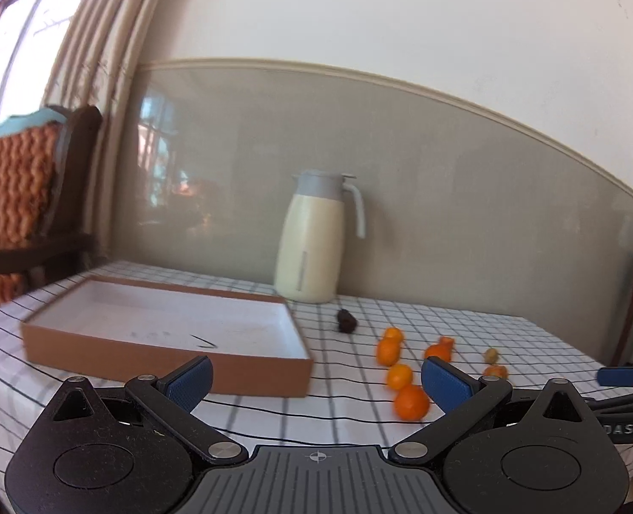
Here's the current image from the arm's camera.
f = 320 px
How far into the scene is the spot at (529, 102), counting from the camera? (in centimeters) Roughly 75.4 centimeters.
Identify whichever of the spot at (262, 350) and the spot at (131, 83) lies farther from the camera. The spot at (131, 83), I'd say.
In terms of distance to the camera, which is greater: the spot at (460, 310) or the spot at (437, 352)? The spot at (460, 310) sits farther back.
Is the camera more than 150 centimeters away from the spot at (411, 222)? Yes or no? No.
